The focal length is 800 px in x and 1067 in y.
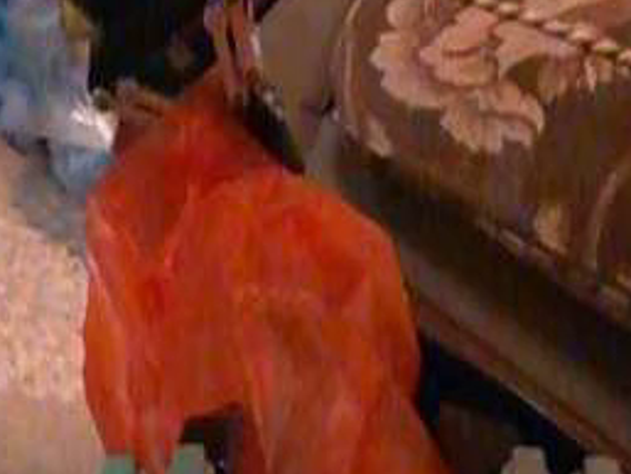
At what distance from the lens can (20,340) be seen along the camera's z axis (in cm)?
78.4

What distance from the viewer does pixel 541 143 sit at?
757 millimetres

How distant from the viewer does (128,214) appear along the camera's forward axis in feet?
1.155

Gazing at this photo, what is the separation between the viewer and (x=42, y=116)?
1.163 meters

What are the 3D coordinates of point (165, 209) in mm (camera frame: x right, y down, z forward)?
(-67, -9, 352)

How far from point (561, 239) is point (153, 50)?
1.633ft

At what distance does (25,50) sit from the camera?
1218 millimetres

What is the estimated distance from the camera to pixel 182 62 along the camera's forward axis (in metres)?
0.362

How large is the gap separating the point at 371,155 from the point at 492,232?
0.141 m

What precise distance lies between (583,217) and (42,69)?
840 mm

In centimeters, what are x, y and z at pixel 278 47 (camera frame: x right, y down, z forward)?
(-4.6, -17.3, 96.1)

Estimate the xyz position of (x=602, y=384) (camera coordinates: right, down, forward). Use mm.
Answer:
(285, 109, 812)

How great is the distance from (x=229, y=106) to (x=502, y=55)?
470 mm

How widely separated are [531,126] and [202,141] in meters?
0.477

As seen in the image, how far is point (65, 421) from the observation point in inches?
28.27

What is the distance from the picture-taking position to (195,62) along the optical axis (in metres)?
0.364

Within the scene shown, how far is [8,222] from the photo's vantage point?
98.4cm
